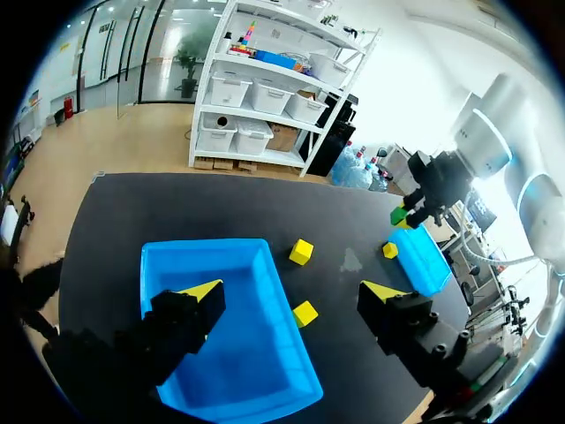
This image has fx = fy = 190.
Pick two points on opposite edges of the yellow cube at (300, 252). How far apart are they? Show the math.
True span ≈ 4.2 cm
Endpoints: (296, 262), (306, 242)
Span in the image = √((306 − 296)² + (262 − 242)²) = 22 px
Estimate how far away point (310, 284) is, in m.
0.314
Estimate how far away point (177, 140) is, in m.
1.528
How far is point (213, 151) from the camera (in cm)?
137.0
